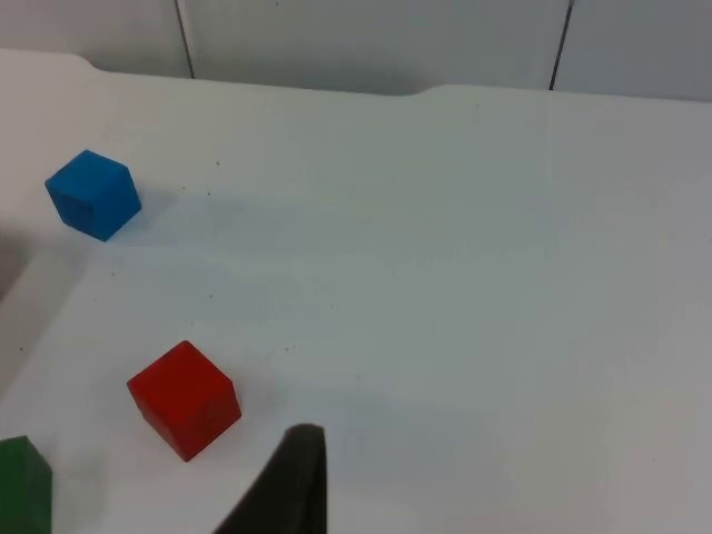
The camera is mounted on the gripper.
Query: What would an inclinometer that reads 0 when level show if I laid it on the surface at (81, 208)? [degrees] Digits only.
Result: 90
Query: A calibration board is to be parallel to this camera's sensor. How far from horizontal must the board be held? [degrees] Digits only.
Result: 41
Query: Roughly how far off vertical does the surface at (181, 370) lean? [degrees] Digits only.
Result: 90
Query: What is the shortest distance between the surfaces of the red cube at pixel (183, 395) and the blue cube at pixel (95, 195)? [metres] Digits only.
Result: 0.169
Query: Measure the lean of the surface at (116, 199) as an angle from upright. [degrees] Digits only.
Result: 2
